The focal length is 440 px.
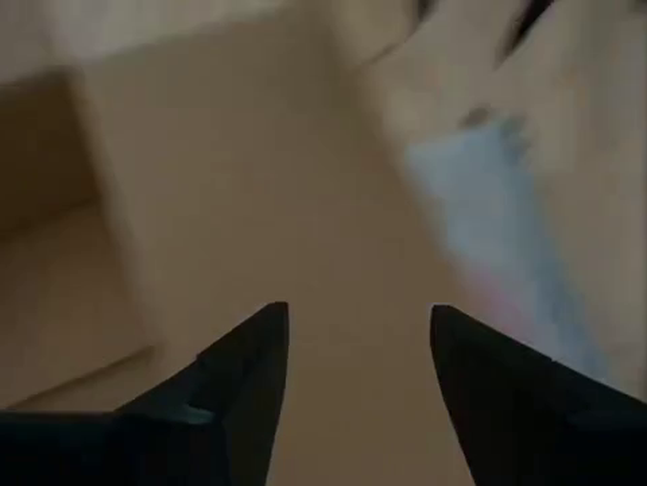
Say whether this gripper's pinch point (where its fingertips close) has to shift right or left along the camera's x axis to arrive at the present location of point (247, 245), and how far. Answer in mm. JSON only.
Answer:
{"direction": "left", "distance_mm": 42}

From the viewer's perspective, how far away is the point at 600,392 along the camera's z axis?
64mm

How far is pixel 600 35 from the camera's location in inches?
17.66

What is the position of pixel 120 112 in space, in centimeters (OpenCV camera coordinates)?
(-9.6, -6.2, 20.5)

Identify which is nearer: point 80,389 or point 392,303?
point 392,303

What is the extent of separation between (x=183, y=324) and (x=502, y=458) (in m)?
0.135

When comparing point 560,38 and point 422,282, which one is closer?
point 422,282

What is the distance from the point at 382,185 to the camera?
0.633 ft

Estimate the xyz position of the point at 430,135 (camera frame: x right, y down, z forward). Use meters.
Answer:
(0.104, -0.105, 0.427)

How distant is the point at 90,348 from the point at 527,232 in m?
0.406

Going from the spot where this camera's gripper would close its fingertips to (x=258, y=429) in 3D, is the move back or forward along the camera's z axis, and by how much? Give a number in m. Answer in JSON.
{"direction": "back", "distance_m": 0.034}

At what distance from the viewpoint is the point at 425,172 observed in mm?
414

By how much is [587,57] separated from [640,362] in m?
0.301

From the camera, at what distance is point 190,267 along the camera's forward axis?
0.603ft

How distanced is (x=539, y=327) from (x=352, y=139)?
0.286m

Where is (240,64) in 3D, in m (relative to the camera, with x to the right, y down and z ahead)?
(-0.040, -0.087, 0.211)

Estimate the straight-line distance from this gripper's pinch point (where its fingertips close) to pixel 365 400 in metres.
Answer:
0.074

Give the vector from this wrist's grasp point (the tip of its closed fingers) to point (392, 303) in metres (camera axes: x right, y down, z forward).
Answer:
(0.019, 0.004, 0.069)

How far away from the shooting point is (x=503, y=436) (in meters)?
0.073

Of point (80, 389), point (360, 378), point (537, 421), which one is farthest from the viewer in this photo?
point (80, 389)

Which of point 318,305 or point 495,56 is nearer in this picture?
point 318,305

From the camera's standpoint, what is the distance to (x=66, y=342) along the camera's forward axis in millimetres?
374

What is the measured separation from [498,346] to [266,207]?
5.02 inches

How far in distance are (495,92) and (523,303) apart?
0.688 ft

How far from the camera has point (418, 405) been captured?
6.73 inches

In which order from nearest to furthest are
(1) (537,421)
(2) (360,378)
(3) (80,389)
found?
1. (1) (537,421)
2. (2) (360,378)
3. (3) (80,389)

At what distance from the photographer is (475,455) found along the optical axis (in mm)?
84
